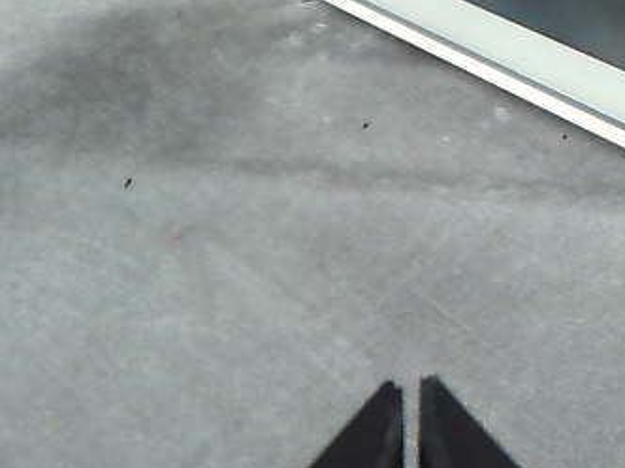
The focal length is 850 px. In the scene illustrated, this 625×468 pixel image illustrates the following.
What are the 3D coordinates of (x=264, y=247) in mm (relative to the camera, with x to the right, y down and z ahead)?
(-22, 6, 407)

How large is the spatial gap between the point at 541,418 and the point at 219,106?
24.0 centimetres

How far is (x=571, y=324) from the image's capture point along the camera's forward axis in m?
0.346

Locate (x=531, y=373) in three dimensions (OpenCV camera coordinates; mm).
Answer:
(89, 57, 339)

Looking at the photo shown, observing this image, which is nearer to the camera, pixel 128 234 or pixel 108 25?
pixel 128 234

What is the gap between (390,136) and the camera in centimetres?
42.4

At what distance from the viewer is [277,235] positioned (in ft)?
1.339

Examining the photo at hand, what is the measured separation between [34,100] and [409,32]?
8.65 inches

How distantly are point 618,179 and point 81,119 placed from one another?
28.9cm

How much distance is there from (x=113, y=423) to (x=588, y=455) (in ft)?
0.649

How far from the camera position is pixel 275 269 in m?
0.398

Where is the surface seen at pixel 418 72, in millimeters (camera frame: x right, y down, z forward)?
(56, -86, 442)

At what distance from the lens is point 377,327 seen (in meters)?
0.369

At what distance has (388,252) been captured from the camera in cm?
38.7

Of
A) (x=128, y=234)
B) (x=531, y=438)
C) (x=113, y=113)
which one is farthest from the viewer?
(x=113, y=113)

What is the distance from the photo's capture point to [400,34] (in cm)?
43.3

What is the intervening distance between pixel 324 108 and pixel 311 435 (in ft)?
0.577

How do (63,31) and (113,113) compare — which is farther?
(63,31)

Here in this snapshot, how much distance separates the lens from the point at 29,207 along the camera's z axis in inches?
17.99

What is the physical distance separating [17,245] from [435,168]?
8.35 inches

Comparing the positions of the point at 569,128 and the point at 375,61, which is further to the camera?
the point at 375,61

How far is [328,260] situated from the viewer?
39.4 cm

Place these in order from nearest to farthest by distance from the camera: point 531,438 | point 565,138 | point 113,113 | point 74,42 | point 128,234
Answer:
point 531,438 → point 565,138 → point 128,234 → point 113,113 → point 74,42
